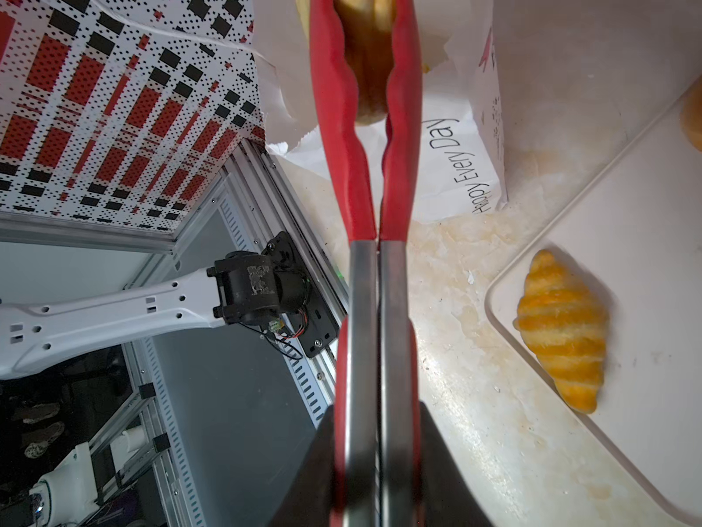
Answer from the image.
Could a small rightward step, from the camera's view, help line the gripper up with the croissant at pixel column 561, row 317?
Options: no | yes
yes
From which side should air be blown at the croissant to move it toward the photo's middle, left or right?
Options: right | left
right
